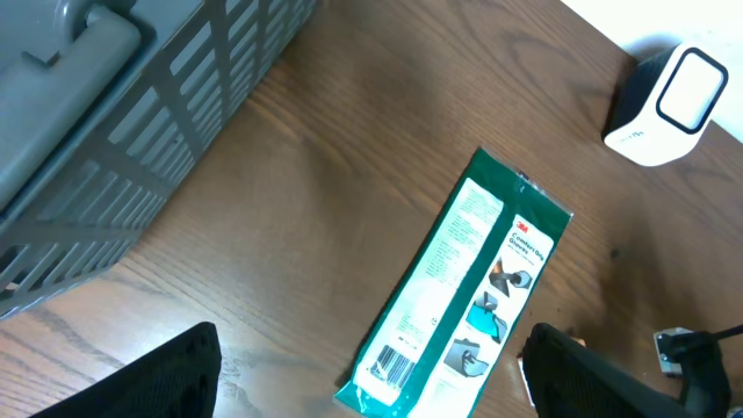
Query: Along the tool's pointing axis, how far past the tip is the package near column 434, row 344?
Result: 20.6 centimeters
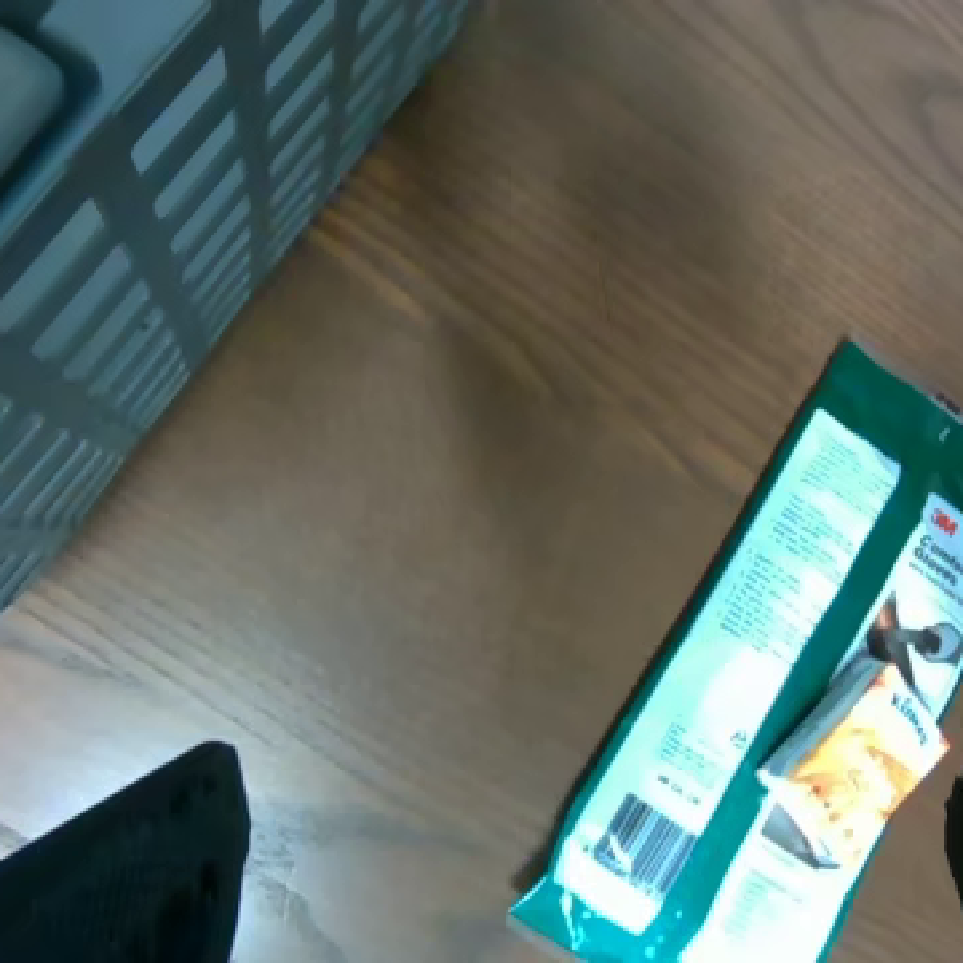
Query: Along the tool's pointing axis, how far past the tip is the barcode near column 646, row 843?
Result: 18.7 centimeters
